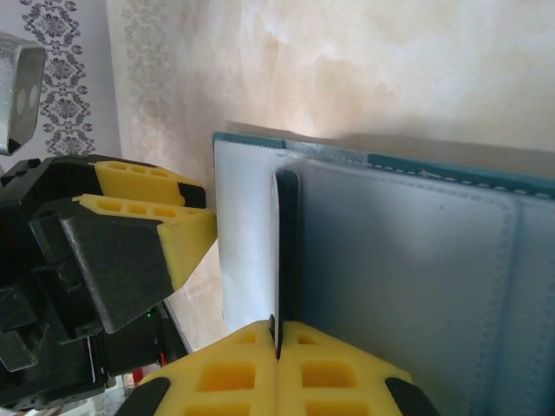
Operator: Give an estimate of the distance between point (239, 34) and the blocky black housing at (96, 261). I need it in centimeters. No need to be exact.
Robot: My estimate is 11 cm.
Operator: what's the real distance point (93, 247) to the wallet at (408, 277)
I need it in centimeters. No need to be exact.
Robot: It's about 12 cm.
Operator: Is the wallet at (408, 277) farther from the camera than the blocky black housing at (96, 261), or is it the other way around?
Robot: That's the blocky black housing.
Operator: What's the range from the camera to point (341, 191) (centimeters)? No need to be exact.
Robot: About 9 cm from the camera.
